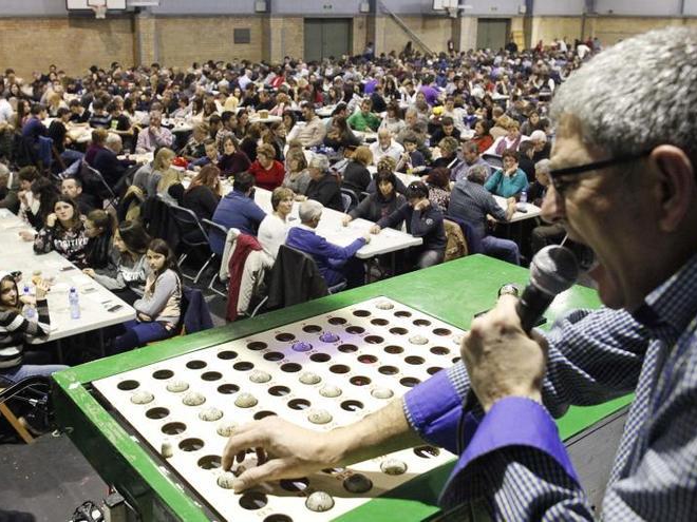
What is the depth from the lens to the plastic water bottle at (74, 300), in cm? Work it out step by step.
Edges: (72, 286), (75, 319)
Actual span across the view ≈ 20.5 cm
Span in pixels = √((75 - 72)² + (319 - 286)²) = 33 px
Focal length ≈ 750 px
Distance = focal length × actual span / span in pixels = 750 × 20.5 / 33 = 465.9 cm
